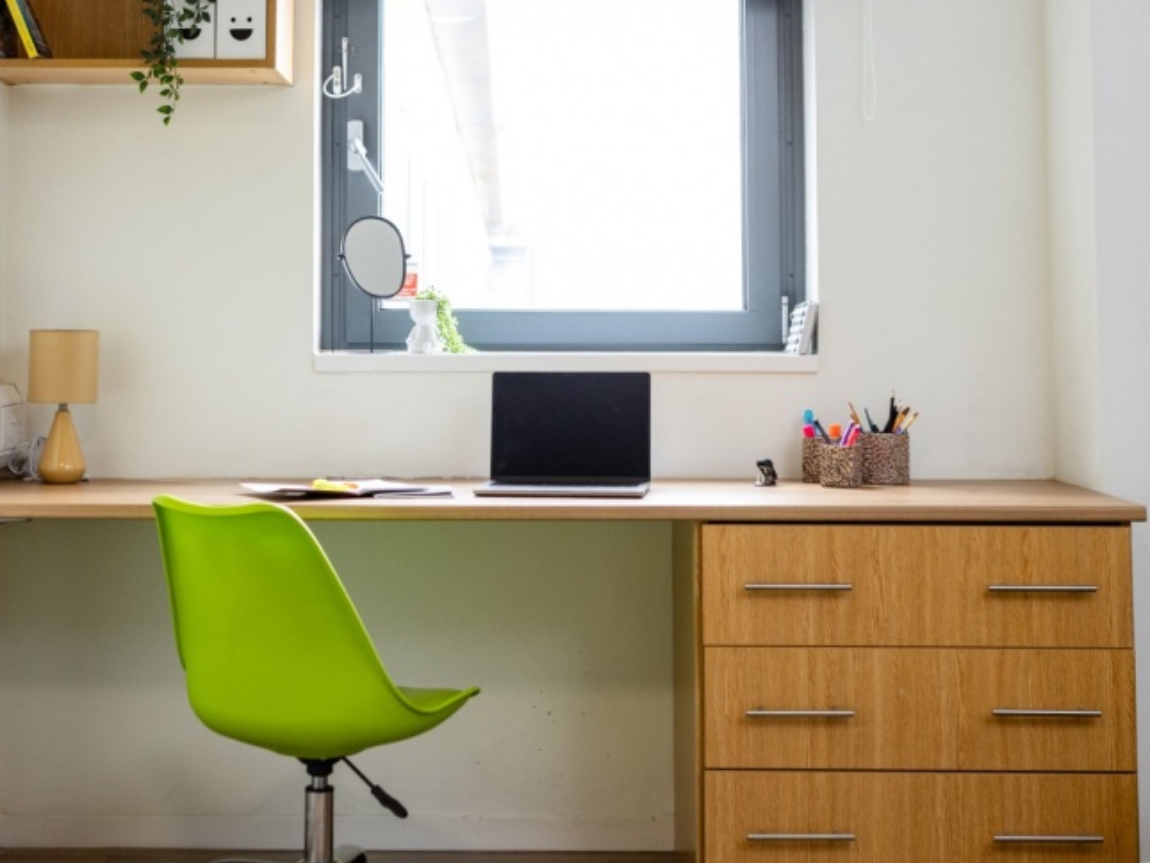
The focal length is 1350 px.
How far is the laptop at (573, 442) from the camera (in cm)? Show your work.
Edge pixels: (491, 434), (650, 434)
Physical size ≈ 32.9 cm
Apparent size = 650 − 491 = 159 px
Depth = focal length × physical size / apparent size = 1350 × 32.9 / 159 = 279.3 cm
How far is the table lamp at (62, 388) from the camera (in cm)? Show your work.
Edge pixels: (64, 330), (59, 484)
Physical size ≈ 31.6 cm
Apparent size = √((64 − 59)² + (484 − 330)²) = 154 px
Depth = focal length × physical size / apparent size = 1350 × 31.6 / 154 = 277.0 cm
